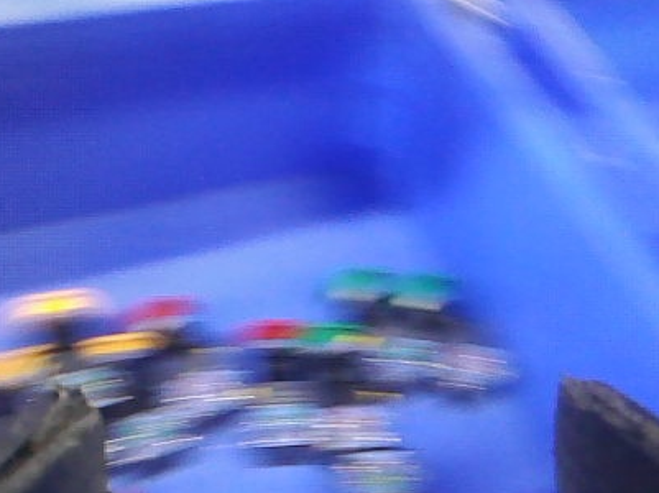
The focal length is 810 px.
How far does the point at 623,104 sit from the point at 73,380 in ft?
1.031

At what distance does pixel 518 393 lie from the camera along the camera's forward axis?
1.555 feet

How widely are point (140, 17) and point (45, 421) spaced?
0.356 m

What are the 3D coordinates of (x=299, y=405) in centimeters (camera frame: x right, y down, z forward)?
(-1.6, 8.5, 43.3)

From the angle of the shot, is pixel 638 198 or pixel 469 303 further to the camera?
pixel 469 303

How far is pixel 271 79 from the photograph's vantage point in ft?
1.594

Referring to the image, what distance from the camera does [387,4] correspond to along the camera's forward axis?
473 millimetres

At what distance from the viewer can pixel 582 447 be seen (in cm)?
10.6

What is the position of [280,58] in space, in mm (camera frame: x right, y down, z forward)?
(-29, -110, 476)

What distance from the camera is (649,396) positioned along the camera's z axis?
37.2 centimetres

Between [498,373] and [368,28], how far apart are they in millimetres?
216

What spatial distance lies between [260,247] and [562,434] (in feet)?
1.386

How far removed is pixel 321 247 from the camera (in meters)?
0.534

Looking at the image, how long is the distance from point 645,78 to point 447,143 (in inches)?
6.75

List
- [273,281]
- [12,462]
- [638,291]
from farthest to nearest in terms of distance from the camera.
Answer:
[273,281], [638,291], [12,462]

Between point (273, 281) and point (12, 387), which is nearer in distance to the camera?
point (12, 387)

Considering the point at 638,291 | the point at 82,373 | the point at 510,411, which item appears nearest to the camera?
the point at 638,291

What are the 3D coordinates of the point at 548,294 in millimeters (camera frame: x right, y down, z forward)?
(116, 26, 429)

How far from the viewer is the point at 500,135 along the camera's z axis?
17.19 inches

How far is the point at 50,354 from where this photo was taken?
0.416 metres

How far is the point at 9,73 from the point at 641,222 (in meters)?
0.331

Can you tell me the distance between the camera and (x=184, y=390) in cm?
43.2

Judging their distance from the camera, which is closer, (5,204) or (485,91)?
(485,91)
